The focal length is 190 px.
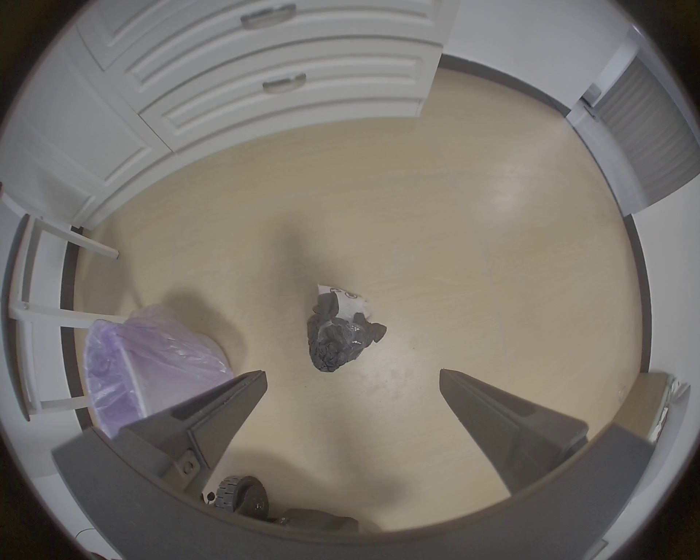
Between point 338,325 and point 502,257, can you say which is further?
point 502,257

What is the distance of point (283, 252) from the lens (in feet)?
1.316

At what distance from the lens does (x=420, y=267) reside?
395 mm

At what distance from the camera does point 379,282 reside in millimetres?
389

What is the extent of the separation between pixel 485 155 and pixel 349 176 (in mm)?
467

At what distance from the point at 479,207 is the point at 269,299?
56.6 cm

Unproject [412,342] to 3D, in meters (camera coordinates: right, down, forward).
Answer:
(0.127, 0.126, 0.366)

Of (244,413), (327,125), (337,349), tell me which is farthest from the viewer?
(327,125)

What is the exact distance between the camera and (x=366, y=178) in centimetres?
43.7

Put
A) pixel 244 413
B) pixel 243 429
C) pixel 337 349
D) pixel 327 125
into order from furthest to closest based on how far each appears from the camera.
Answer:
pixel 327 125, pixel 243 429, pixel 337 349, pixel 244 413

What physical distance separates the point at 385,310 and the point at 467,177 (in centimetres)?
44.5

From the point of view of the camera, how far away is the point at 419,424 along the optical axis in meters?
0.332

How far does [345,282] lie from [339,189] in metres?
0.226

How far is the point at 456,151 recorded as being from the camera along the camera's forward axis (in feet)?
1.520

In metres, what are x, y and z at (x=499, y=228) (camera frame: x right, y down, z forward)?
(0.400, -0.140, 0.415)

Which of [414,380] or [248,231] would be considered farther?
[248,231]

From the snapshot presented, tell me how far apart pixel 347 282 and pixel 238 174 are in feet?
1.438

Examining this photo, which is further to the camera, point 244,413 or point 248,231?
point 248,231

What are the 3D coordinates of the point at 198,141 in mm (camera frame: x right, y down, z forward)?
(-464, -427, 396)

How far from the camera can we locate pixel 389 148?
1.501 ft

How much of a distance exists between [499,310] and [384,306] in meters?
0.285

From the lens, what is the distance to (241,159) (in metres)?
0.456

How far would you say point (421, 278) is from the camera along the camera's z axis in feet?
1.280
